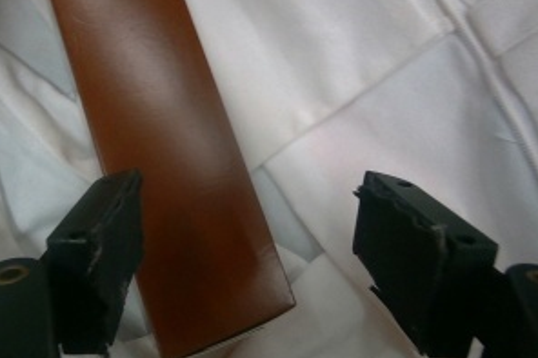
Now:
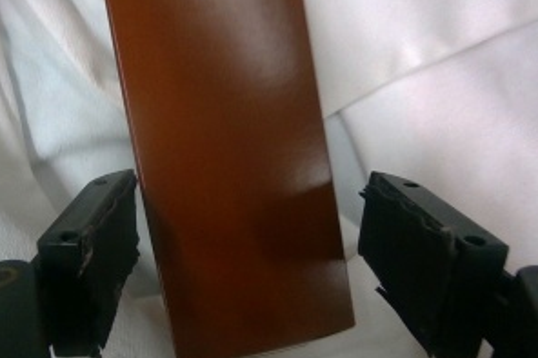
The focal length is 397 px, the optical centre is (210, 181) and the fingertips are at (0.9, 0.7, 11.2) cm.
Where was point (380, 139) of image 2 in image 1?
[299, 181]
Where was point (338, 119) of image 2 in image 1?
[263, 170]
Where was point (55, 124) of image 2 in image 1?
[32, 201]
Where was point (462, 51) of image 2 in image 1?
[340, 109]
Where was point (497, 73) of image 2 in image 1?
[367, 122]
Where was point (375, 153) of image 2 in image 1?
[297, 194]
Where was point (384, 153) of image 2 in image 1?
[304, 193]
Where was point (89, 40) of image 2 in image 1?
[59, 132]
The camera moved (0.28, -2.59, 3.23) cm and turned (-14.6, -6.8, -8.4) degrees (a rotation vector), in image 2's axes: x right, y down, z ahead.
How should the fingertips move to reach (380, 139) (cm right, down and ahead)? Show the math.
Same point in image 1: (299, 181)
Lens distortion: small
Without the rotation = (299, 181) rotated by (14.6, 6.8, 8.4) degrees = (360, 94)
Parallax in y = 94 - 139 = -45 px
Pixels from centre = 94 - 181 = -87 px
Depth = (focal length * move down - pixels from centre * move ahead) / parallax = (397 * (-2.59) - (-87) * 3.23) / (-45) = (-1028.23 - (-281.01)) / (-45) = -747.22 / (-45) = 16.6 cm
Right of the camera = (x - centre x) * depth / focal length = (380 - 210) * 16.6 / 397 = 7.1 cm
Down from the camera = (y - centre y) * depth / focal length = (139 - 181) * 16.6 / 397 = -1.8 cm
Offset = (right, down, depth) - fingertips = (7.1, -1.8, 16.6) - (0.9, 0.7, 11.2) = (6.2, -2.5, 5.4) cm
Between the fingers? no
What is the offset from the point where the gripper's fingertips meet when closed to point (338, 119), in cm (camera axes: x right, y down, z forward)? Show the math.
Same point in image 1: (263, 170)
Lens distortion: small
Without the rotation = (263, 170) rotated by (14.6, 6.8, 8.4) degrees = (324, 77)
Parallax in y = 77 - 119 = -42 px
Pixels from centre = 77 - 181 = -104 px
Depth = (focal length * move down - pixels from centre * move ahead) / parallax = (397 * (-2.59) - (-104) * 3.23) / (-42) = (-1028.23 - (-335.92)) / (-42) = -692.31 / (-42) = 16.5 cm
Right of the camera = (x - centre x) * depth / focal length = (338 - 210) * 16.5 / 397 = 5.3 cm
Down from the camera = (y - centre y) * depth / focal length = (119 - 181) * 16.5 / 397 = -2.6 cm
Offset = (right, down, depth) - fingertips = (5.3, -2.6, 16.5) - (0.9, 0.7, 11.2) = (4.4, -3.3, 5.3) cm
Between the fingers? no
